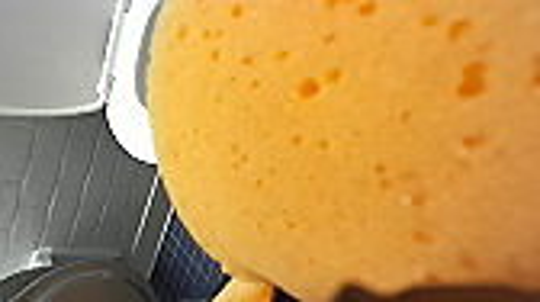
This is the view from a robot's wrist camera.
Which sits in front relative to the camera, point [159, 220] or point [114, 53]? Answer: point [114, 53]
In three-dimensional space, how far apart are point [114, 53] and point [98, 123]? Report lengths in centimeters. Digits only. Answer: 38.6
how far away is point [94, 181] from the camera in this shot
Report lengths in centimeters. Digits only. Answer: 92.2
How far is point [98, 123] from me, looking through this camera? Report lengths in centimeters. Digits only. Answer: 86.5
Give the depth of point [85, 120] relative to the camera. Report lengths in centimeters. Digits only. Answer: 83.8
Based on this photo, what's the distance between point [91, 146] and point [159, 220]? Report lengths in centimeters. Digits only. Answer: 41.3
What's the depth of point [91, 146] in this frame? Report lengths in centimeters. Digits only. Answer: 87.5
Point [91, 130] is how far from the camera? Report lengths in centimeters. Digits only. Answer: 85.9
